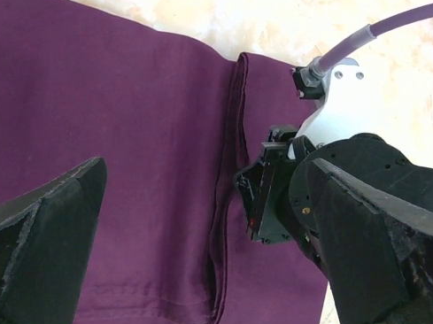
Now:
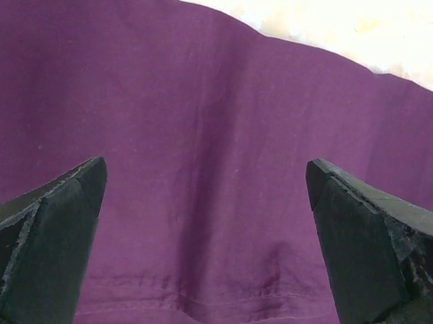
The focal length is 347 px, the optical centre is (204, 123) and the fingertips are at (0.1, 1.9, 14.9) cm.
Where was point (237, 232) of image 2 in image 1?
[211, 234]
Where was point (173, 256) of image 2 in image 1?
[154, 263]
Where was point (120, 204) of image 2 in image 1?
[105, 214]
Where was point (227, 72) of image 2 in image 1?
[197, 90]
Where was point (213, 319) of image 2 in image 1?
[192, 318]
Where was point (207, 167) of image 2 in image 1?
[183, 176]
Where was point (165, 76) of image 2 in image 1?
[144, 95]
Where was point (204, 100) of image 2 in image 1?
[178, 116]
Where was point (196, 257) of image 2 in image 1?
[175, 259]
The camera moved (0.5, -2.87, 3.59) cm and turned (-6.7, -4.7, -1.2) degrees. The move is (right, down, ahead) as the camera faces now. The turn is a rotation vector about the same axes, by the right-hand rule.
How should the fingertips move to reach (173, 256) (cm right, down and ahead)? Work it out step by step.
In image 1: (154, 263)
Lens distortion: small
Without the rotation = (154, 263) rotated by (6.7, 4.7, 1.2) degrees = (182, 216)
Parallax in y = 216 - 256 = -40 px
Pixels from centre = 216 - 123 = 93 px
Depth = (focal length * move down - pixels from centre * move ahead) / parallax = (347 * (-2.87) - 93 * 3.59) / (-40) = (-995.89 - 333.87) / (-40) = -1329.76 / (-40) = 33.2 cm
Right of the camera = (x - centre x) * depth / focal length = (173 - 204) * 33.2 / 347 = -3.0 cm
Down from the camera = (y - centre y) * depth / focal length = (256 - 123) * 33.2 / 347 = 12.7 cm
From the fingertips = (right, down, depth) - fingertips = (-3.0, 12.7, 33.2) - (0.1, 1.9, 14.9) = (-3.1, 10.8, 18.3) cm
Would the fingertips close on that exact spot? no
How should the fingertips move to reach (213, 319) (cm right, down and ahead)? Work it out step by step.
In image 1: (192, 318)
Lens distortion: small
Without the rotation = (192, 318) rotated by (6.7, 4.7, 1.2) degrees = (217, 268)
Parallax in y = 268 - 319 = -51 px
Pixels from centre = 268 - 123 = 145 px
Depth = (focal length * move down - pixels from centre * move ahead) / parallax = (347 * (-2.87) - 145 * 3.59) / (-51) = (-995.89 - 520.55) / (-51) = -1516.44 / (-51) = 29.7 cm
Right of the camera: about 0.8 cm
Down from the camera: about 16.9 cm
From the fingertips = (right, down, depth) - fingertips = (0.8, 16.9, 29.7) - (0.1, 1.9, 14.9) = (0.7, 15.0, 14.8) cm
Would the fingertips close on that exact spot? no
